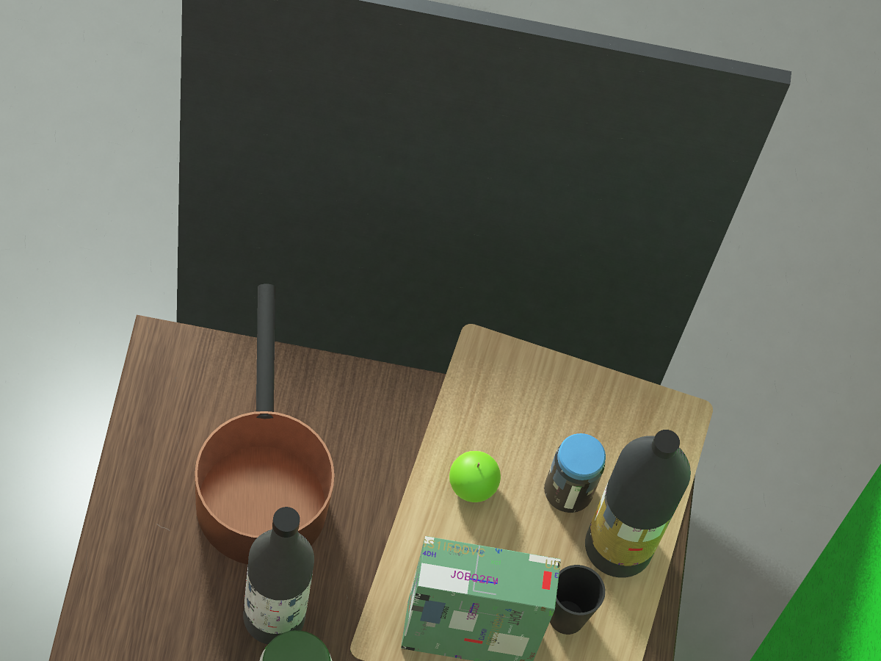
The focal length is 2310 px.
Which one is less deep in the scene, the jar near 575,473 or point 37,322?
The jar near 575,473.
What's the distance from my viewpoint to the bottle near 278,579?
264 cm.
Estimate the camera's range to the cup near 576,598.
286 cm.
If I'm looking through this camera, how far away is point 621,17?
440 cm.
